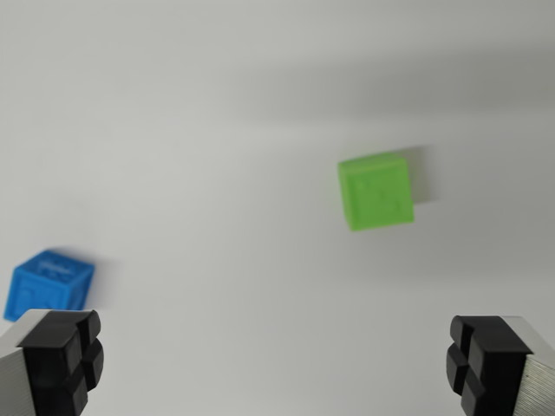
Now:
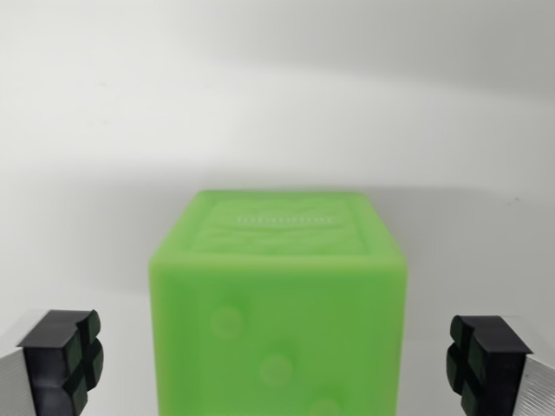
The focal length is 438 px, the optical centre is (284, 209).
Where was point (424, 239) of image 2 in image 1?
[416, 162]
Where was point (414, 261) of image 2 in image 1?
[415, 171]
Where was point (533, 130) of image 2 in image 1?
[445, 118]
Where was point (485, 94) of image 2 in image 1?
[425, 110]
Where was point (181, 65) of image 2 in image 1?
[326, 121]
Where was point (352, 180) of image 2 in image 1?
[387, 147]
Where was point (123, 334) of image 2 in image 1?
[316, 217]
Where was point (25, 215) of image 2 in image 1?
[281, 179]
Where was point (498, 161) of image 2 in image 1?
[435, 131]
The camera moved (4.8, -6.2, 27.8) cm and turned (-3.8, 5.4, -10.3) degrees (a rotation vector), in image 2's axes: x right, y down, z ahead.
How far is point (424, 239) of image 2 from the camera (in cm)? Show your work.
In image 1: (416, 162)
Lens distortion: small
Corrected for the turn = (416, 162) rotated by (3.8, -5.4, 10.3) degrees = (382, 154)
Shift in y = 154 − 239 = -85 px
Pixels from centre = 154 − 209 = -55 px
Depth = (focal length × move down − pixels from centre × move ahead) ÷ shift = (438 × (-6.2) − (-55) × 27.8) ÷ (-85) = (-2715.6 − (-1529)) ÷ (-85) = -1186.6 ÷ (-85) = 14.0 cm
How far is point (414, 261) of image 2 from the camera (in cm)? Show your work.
In image 1: (415, 171)
Lens distortion: small
Corrected for the turn = (415, 171) rotated by (3.8, -5.4, 10.3) degrees = (379, 163)
Shift in y = 163 − 261 = -98 px
Pixels from centre = 163 − 209 = -46 px
Depth = (focal length × move down − pixels from centre × move ahead) ÷ shift = (438 × (-6.2) − (-46) × 27.8) ÷ (-98) = (-2715.6 − (-1278.8)) ÷ (-98) = -1436.8 ÷ (-98) = 14.7 cm
